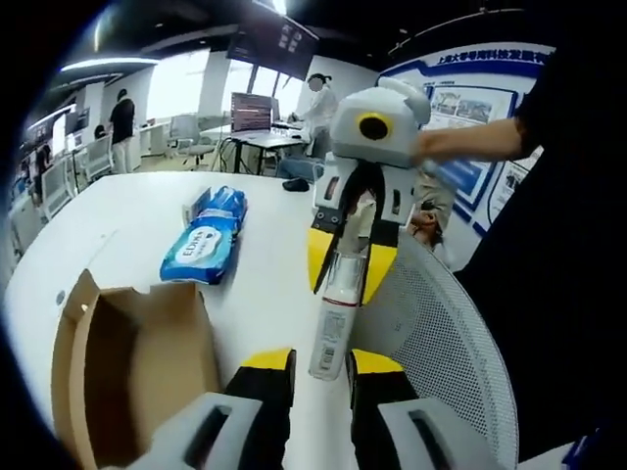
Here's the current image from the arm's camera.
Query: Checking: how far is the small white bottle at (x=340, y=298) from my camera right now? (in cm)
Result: Close to 15.6 centimeters.
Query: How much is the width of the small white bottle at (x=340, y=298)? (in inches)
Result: That'd be about 1.0 inches.
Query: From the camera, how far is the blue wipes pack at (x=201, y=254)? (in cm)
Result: Roughly 29.8 centimeters from the viewpoint.
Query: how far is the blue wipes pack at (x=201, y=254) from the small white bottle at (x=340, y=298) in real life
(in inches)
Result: The distance is about 10.2 inches.
